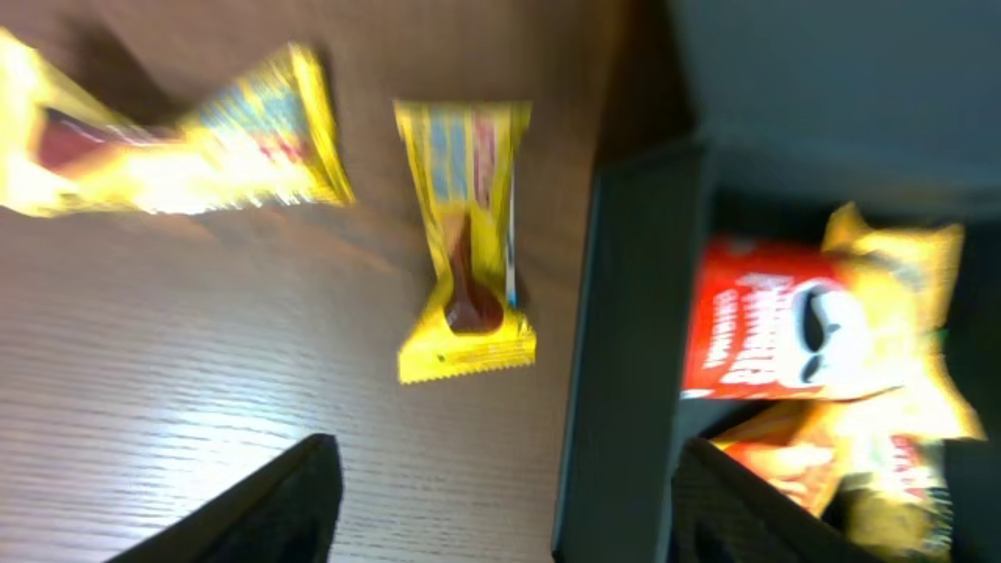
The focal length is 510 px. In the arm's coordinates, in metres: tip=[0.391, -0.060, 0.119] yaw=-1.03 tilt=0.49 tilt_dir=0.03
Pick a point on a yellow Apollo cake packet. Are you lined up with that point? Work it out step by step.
Yellow Apollo cake packet: at (474, 335)
Spot straight below the gripper: (433, 363)
Offset right in the picture ≈ 0.015 m
Offset up in the picture ≈ 0.011 m
Picture right, in the arm's axes = (cos(yaw), sin(yaw)) = (cos(-1.03), sin(-1.03)) = (0.515, -0.857)
Picture up, in the arm's axes = (-sin(yaw), cos(yaw)) = (0.857, 0.515)
Move = offset right × picture right + offset up × picture up = 0.015 × (0.515, -0.857) + 0.011 × (0.857, 0.515) = (0.017, -0.007) m
New position = tip + move = (0.391, -0.060) + (0.017, -0.007) = (0.408, -0.067) m
Length of the move = √(0.017² + (-0.007)²) = 0.018 m
Lined up (within 0.02 m)? 0.018 < 0.02, so yes
